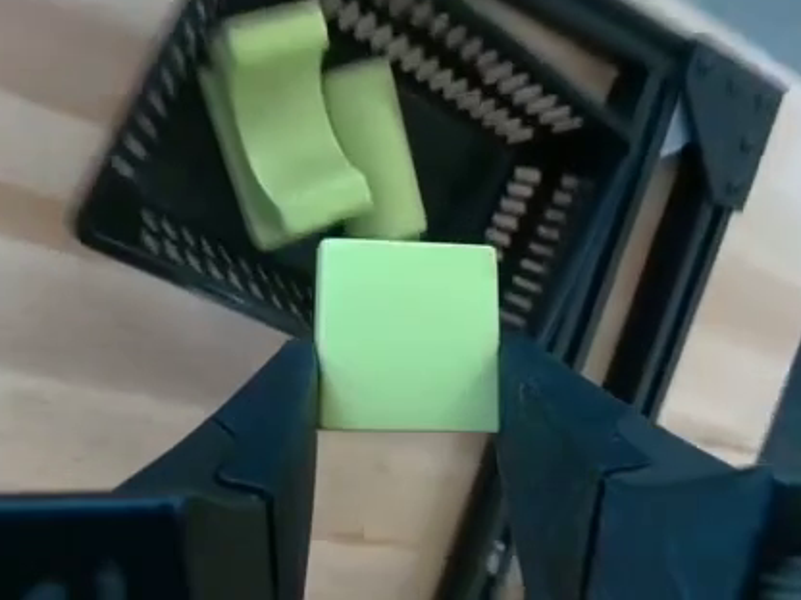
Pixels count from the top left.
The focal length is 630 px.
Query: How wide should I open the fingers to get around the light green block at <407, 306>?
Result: My estimate is 2.9 cm.
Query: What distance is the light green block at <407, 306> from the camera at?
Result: Depth: 10.0 cm.
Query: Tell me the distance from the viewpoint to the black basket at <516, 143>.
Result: Depth: 25.0 cm.
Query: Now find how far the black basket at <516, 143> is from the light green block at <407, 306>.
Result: Around 17.0 cm, point to point.
